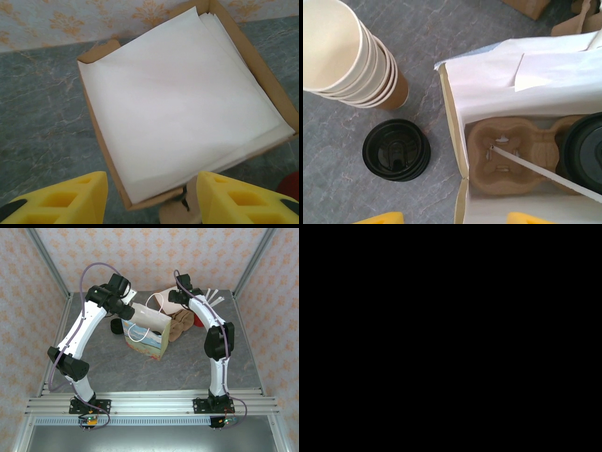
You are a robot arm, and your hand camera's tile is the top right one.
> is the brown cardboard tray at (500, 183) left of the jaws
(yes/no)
no
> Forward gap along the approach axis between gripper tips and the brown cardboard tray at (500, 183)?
18.9 cm
